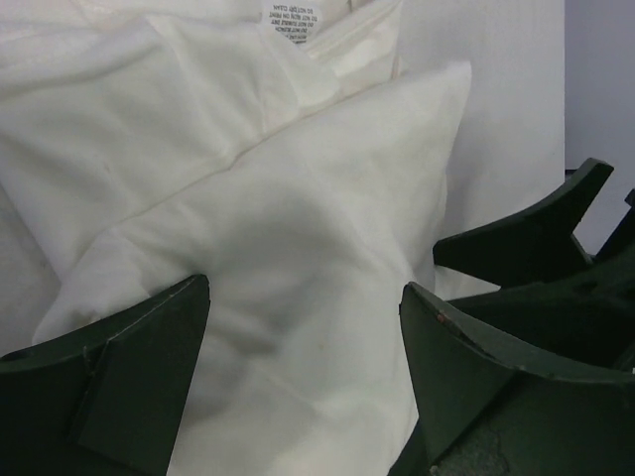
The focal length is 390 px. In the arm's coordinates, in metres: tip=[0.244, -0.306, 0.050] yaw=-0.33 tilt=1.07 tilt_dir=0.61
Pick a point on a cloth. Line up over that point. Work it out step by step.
Cloth: pixel (305, 293)
Going straight down, the gripper lands at: (264, 279)
Offset right in the picture: about 0.021 m
Offset up in the picture: about -0.009 m
Picture right, in the arm's axes = (cos(yaw), sin(yaw)) = (cos(-0.33), sin(-0.33)) = (0.946, -0.324)
Picture up, in the arm's axes = (-sin(yaw), cos(yaw)) = (0.324, 0.946)
Move = offset right * picture right + offset up * picture up = 0.021 * (0.946, -0.324) + (-0.009) * (0.324, 0.946) = (0.017, -0.015) m
Target = tip + move = (0.244, -0.306) + (0.017, -0.015) = (0.261, -0.321) m
Distance to move = sqrt(0.017^2 + (-0.015)^2) = 0.023 m
Lined up before moving (within 0.02 m)? 0.023 >= 0.02, so no
